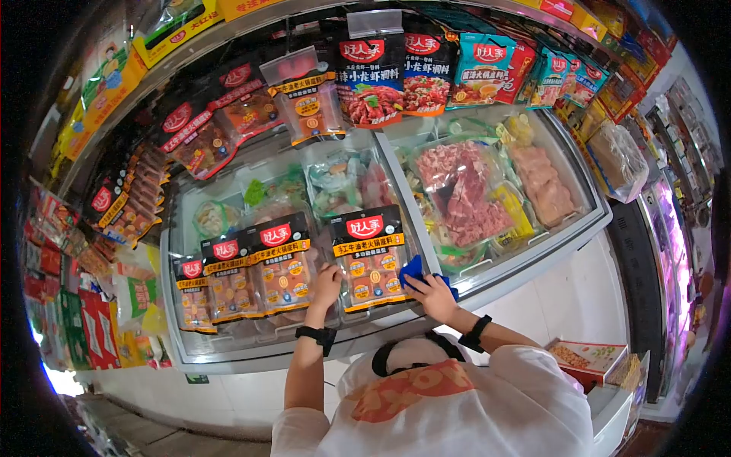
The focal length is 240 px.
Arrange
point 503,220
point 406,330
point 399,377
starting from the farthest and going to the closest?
1. point 503,220
2. point 406,330
3. point 399,377

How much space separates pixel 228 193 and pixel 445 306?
2.913ft

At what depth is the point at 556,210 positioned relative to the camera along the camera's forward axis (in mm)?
809

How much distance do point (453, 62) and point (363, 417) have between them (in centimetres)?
68.9

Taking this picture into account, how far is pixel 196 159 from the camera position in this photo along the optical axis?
17.92 inches

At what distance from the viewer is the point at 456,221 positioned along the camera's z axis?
0.776 meters

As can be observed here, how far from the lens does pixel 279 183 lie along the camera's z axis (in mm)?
973

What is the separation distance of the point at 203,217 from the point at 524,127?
5.123 ft

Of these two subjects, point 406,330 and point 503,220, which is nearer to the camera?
point 406,330

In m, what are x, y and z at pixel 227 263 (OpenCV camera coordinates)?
(-0.417, 0.106, 0.569)

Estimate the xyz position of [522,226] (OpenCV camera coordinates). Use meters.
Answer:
(0.557, 0.001, 0.750)

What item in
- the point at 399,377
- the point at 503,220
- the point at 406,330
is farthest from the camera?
the point at 503,220

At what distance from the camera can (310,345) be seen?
0.404 metres

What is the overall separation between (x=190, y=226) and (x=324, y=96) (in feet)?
2.566

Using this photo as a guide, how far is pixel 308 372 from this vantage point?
35.7 cm

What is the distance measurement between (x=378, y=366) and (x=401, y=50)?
64.4 centimetres

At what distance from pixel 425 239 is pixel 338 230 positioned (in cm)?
24.6

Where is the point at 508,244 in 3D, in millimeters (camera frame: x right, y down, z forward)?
(526, 71, 800)

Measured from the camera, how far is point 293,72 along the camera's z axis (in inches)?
12.09

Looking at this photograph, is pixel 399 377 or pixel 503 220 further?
pixel 503 220

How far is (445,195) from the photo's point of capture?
82.2 cm

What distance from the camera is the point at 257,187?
0.937 m
